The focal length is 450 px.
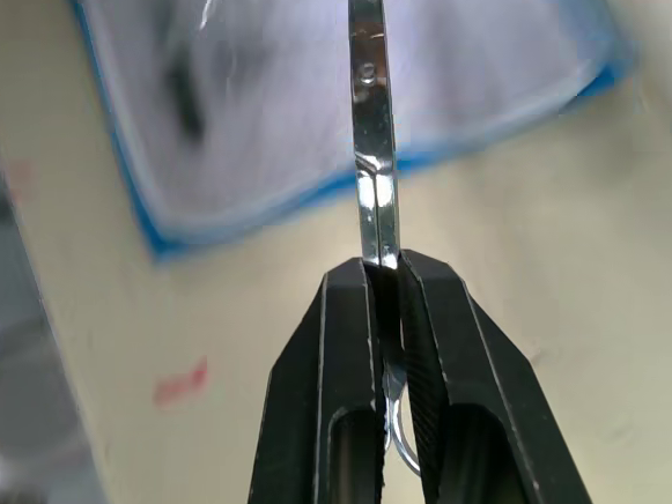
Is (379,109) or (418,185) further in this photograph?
(418,185)

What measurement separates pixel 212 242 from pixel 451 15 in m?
0.118

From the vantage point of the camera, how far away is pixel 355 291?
0.077 meters

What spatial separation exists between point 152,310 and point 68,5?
0.114 meters

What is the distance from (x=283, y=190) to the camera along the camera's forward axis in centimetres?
15.6

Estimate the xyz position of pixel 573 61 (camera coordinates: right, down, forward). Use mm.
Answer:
(86, -69, 161)

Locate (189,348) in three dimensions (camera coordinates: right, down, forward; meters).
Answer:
(-0.052, 0.034, 0.160)

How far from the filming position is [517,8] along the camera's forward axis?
160 millimetres

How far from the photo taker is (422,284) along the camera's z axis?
2.99 inches

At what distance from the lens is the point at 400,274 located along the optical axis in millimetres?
89

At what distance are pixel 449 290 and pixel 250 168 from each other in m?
0.101

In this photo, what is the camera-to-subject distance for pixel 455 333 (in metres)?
0.067

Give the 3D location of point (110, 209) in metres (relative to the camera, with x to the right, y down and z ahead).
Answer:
(-0.080, -0.015, 0.158)

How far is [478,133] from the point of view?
0.523 feet

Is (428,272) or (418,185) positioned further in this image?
(418,185)

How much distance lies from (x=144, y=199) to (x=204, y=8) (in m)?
0.070

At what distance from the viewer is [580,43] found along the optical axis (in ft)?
0.528

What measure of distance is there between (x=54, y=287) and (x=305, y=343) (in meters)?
0.130

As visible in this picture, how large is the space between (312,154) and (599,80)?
10.9 cm

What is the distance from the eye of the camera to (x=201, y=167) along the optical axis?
6.15 inches
